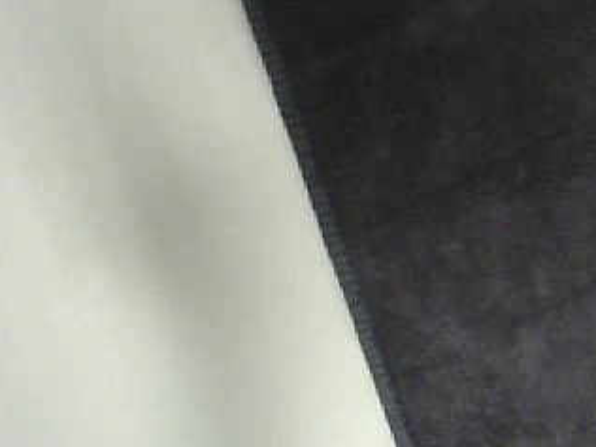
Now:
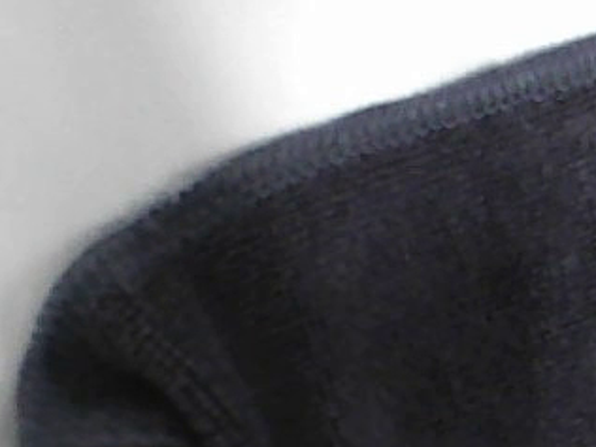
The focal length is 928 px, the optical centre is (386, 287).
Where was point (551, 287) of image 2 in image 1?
out of view
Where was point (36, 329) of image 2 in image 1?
out of view
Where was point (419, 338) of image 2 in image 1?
out of view
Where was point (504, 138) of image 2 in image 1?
out of view
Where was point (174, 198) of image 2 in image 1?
out of view
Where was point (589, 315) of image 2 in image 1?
out of view
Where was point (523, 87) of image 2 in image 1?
out of view
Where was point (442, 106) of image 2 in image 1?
out of view
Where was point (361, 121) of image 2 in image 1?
out of view
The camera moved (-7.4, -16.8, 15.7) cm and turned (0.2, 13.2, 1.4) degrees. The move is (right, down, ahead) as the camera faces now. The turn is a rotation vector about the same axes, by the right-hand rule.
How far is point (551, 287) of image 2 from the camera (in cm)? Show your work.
In image 1: out of view, so can't triangulate
Estimated depth ≈ 14.1 cm
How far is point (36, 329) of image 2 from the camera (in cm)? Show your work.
In image 1: out of view, so can't triangulate
Estimated depth ≈ 11.3 cm
